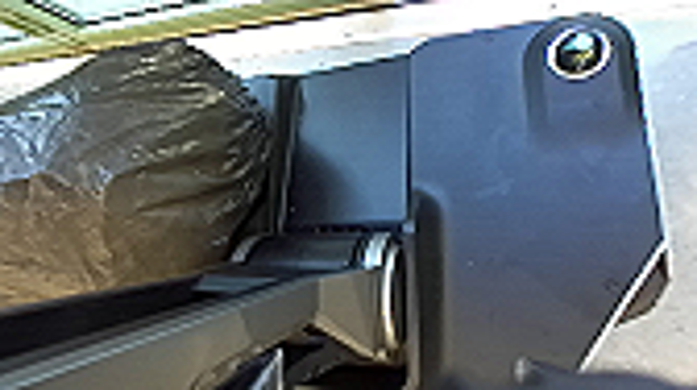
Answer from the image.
The camera's distance to the spot at <686, 363> comes out to five hundred thirty-three millimetres.
The distance from the camera to the spot at <616, 259> is three hundred forty-eight millimetres.
The spot at <441, 209> appears at a camera distance of four hundred nine millimetres.
In camera coordinates, the spot at <433, 342> has a depth of three hundred eighty-four millimetres.
From the viewpoint of this photo, the spot at <230, 147> is three hundred eighty-three millimetres away.
The spot at <504, 64> and the spot at <616, 259> are two hundred twenty-nine millimetres apart.
The estimated depth of the spot at <462, 85> from the camera is four hundred twenty-nine millimetres.
In this image, the depth of the spot at <504, 64> is roughly four hundred fifteen millimetres.
